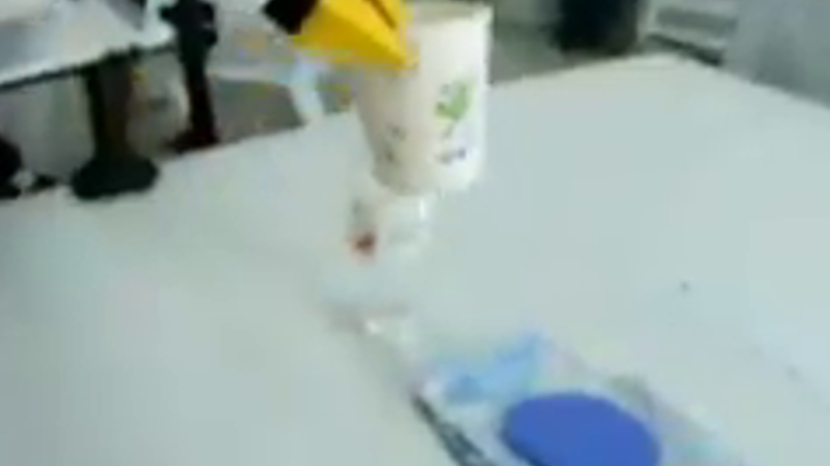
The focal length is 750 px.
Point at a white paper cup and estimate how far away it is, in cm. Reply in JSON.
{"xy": [422, 113], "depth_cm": 32.9}
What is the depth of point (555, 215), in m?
0.698
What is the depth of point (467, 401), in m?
0.449
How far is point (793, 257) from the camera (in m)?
0.607
